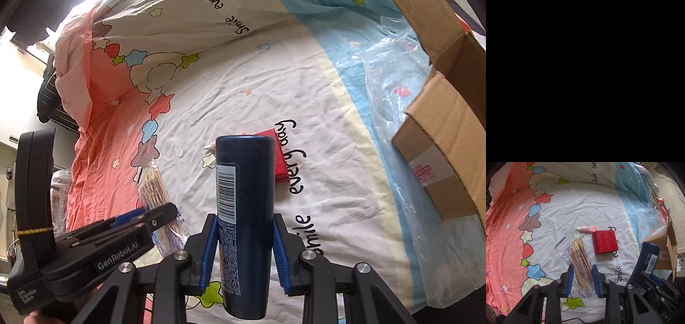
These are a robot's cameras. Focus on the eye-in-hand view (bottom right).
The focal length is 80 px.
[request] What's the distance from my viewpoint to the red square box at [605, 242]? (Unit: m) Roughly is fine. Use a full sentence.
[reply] From where the picture was taken, the red square box at [605, 242] is about 0.22 m away.
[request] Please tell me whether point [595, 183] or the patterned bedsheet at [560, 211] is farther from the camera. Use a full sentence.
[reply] Ranking point [595, 183] and the patterned bedsheet at [560, 211] by depth, the farther comes out as point [595, 183].
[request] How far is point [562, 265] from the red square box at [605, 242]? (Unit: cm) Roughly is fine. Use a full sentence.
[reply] In the real scene, point [562, 265] and the red square box at [605, 242] are separated by 14 cm, point to point.
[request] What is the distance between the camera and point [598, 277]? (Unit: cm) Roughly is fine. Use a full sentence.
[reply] The distance between the lens and point [598, 277] is 9 cm.
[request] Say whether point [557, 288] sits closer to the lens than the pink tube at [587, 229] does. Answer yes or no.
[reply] Yes
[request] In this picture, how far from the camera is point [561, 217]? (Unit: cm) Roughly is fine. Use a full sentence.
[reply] Relative to the camera, point [561, 217] sits at a depth of 25 cm.
